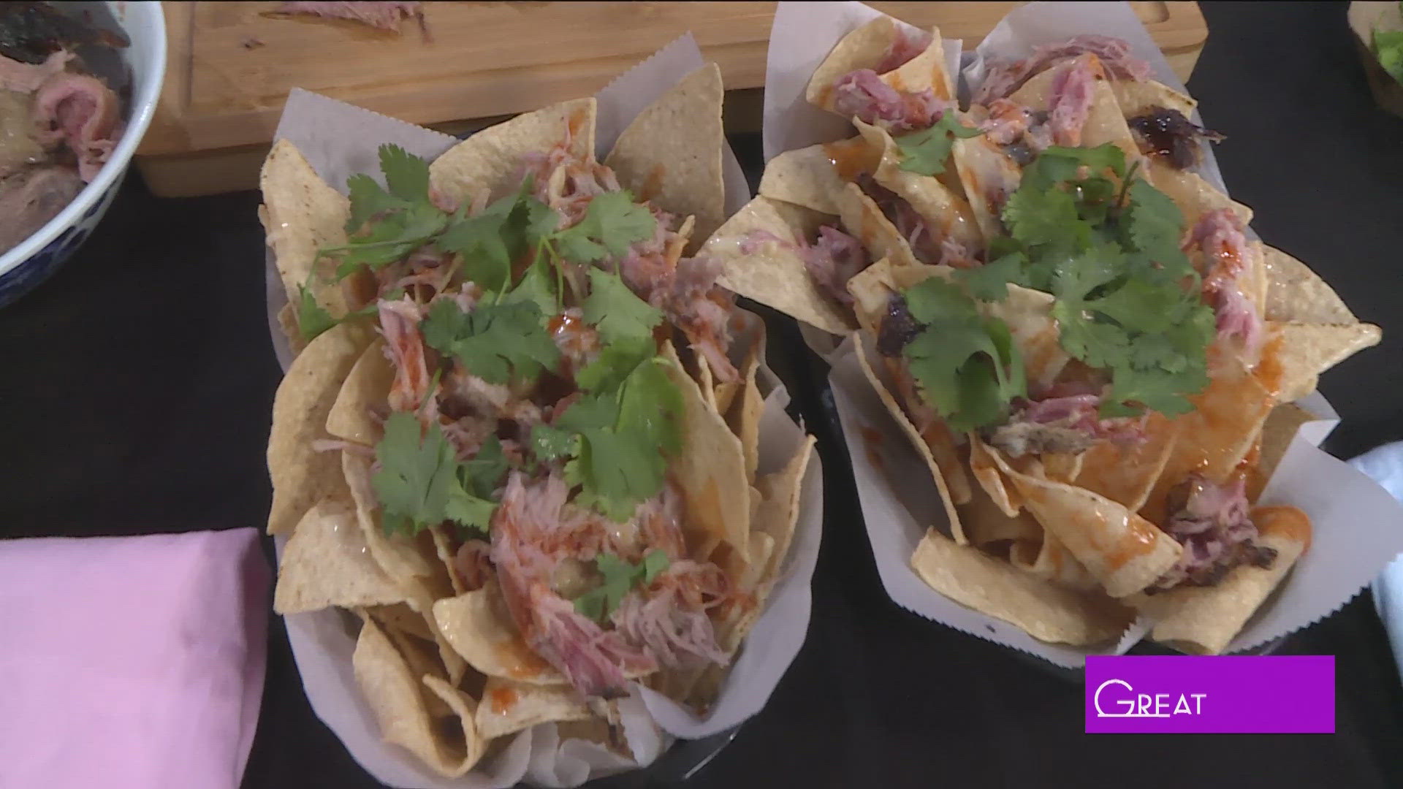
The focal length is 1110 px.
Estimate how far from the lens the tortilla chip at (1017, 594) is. Its depth is about 34.7 cm.
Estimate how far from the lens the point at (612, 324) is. Its depth is about 34.6 cm.
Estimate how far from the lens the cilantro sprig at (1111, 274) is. Its depth is about 35.5 cm.
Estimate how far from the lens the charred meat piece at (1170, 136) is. Its depth is about 40.7 cm.
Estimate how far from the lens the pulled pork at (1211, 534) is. Its depth is about 34.3 cm.
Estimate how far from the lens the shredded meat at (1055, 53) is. Its depth is about 42.7 cm.
